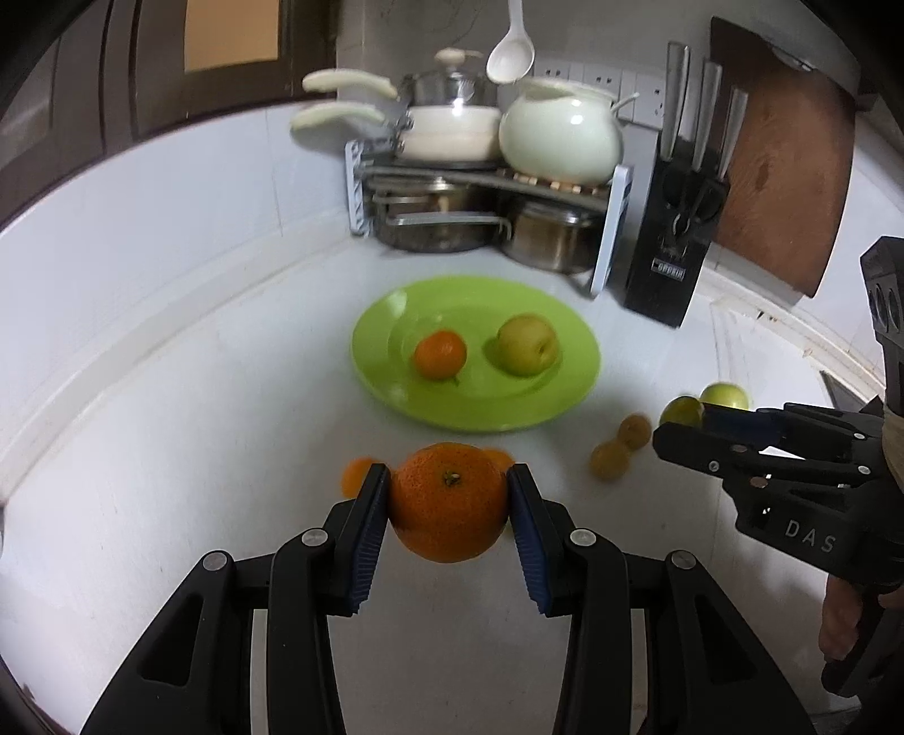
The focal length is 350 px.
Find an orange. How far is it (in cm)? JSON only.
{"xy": [448, 500], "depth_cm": 9.9}
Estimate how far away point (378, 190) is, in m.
0.43
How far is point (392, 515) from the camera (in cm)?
10.6
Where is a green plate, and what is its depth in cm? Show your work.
Location: (384, 316)
Edge pixels: (351, 341), (600, 367)
Size in the image = √((600 - 351)² + (367 - 341)²) = 250 px
True size ≈ 21.7 cm
Distance = focal length × true size / size in the image = 350 × 21.7 / 250 = 30.4 cm
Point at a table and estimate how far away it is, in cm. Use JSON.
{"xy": [169, 452], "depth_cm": 21.8}
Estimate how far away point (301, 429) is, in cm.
24.7
